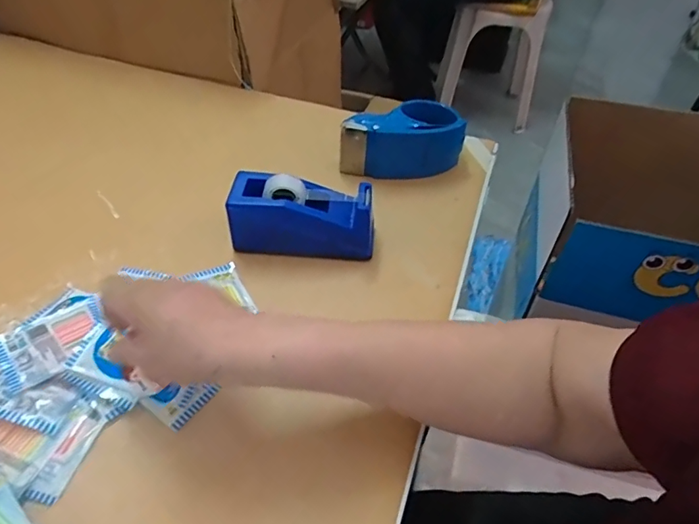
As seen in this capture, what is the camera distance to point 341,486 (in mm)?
396

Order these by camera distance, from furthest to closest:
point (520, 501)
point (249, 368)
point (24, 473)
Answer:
point (520, 501) → point (24, 473) → point (249, 368)

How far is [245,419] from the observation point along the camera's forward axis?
0.40 meters

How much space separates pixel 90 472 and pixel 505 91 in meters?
2.00

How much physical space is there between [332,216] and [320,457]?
9.12 inches

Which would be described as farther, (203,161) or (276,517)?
(203,161)

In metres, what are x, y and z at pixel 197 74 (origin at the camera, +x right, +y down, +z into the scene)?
(-0.253, -0.313, 0.824)

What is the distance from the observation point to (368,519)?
0.39 metres

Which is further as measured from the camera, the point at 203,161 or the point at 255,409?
the point at 203,161

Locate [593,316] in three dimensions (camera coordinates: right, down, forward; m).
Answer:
(0.251, 0.056, 0.509)

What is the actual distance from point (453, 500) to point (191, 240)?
425 mm

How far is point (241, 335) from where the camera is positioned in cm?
32.4

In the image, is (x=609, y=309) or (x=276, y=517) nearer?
(x=276, y=517)

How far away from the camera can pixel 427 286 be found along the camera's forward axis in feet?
1.69

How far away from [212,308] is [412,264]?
10.08 inches

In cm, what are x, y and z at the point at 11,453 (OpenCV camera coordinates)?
(-25.0, 14.2, 36.6)

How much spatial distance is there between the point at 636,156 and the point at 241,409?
0.57 m

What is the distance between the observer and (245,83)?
777 millimetres

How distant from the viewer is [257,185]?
508 mm

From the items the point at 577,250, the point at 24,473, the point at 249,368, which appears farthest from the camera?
the point at 577,250

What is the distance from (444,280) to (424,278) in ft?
0.07

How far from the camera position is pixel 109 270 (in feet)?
1.67

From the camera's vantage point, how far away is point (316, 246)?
20.50 inches
